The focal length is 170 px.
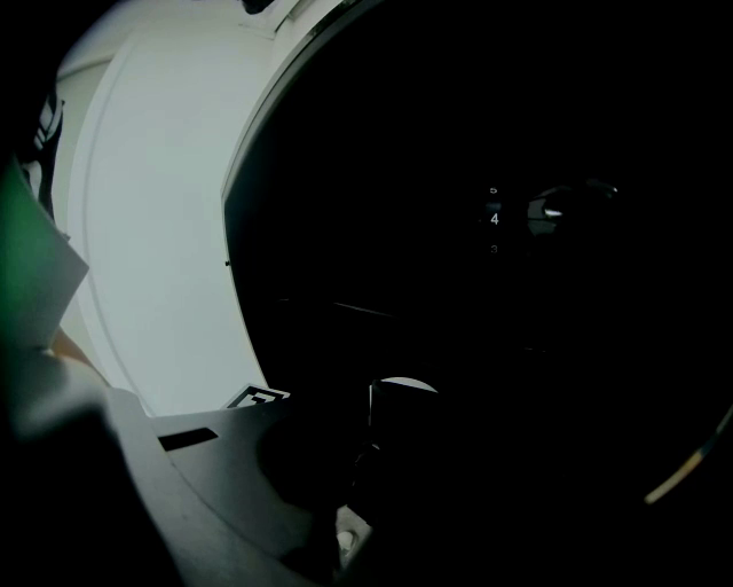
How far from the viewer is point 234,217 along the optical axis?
0.586 ft

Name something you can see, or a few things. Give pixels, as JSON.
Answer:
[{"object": "small lit digit", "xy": [494, 218]}]
